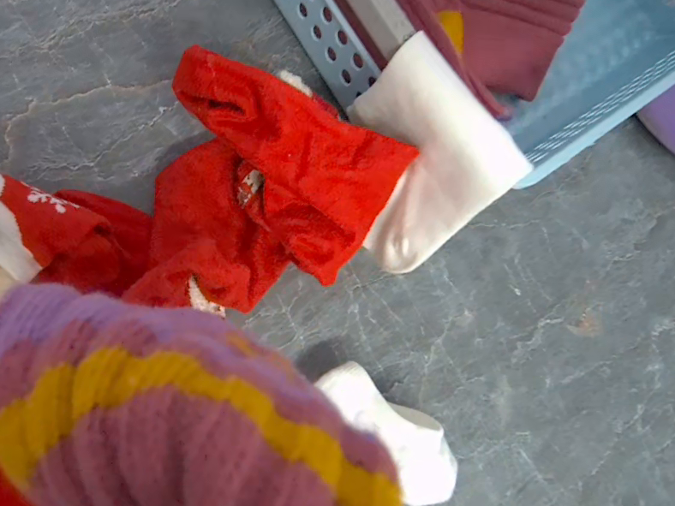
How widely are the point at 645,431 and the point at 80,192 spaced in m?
0.343

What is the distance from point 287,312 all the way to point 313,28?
0.151 metres

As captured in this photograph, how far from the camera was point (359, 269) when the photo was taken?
0.329m

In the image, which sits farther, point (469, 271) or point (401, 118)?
point (469, 271)

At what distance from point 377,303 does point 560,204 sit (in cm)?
14.9

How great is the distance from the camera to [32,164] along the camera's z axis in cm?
26.4

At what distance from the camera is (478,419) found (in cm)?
33.7

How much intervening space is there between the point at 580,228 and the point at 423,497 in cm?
20.2

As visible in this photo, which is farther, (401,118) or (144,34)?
(144,34)

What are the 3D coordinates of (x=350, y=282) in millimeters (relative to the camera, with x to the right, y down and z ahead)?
(4, 15, 325)

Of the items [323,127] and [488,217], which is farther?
[488,217]

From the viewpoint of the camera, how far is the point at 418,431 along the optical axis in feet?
0.929

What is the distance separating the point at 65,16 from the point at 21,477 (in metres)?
0.284

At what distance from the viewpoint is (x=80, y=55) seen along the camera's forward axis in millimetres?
289

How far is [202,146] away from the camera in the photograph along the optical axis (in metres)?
0.292

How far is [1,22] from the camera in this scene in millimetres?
275

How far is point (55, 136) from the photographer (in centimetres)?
27.3

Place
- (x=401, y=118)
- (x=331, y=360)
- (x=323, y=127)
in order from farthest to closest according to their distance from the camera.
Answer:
(x=331, y=360)
(x=401, y=118)
(x=323, y=127)

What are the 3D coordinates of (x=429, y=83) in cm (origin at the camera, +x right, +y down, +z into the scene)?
(3.8, -7.1, 27.2)

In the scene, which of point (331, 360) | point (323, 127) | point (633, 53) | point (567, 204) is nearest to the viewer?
point (323, 127)

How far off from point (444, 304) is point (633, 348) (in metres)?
0.128

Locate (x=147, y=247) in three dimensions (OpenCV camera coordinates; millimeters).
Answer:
(-93, -3, 268)

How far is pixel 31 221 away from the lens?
0.715 ft
